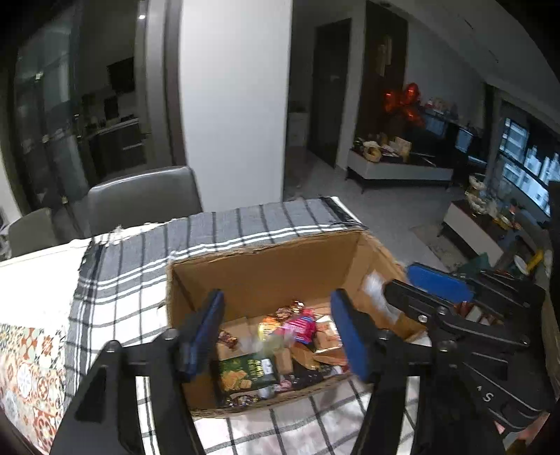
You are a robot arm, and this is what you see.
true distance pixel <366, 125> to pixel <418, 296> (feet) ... 8.3
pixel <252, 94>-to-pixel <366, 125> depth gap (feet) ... 3.5
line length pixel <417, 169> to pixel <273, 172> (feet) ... 6.7
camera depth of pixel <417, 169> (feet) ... 7.2
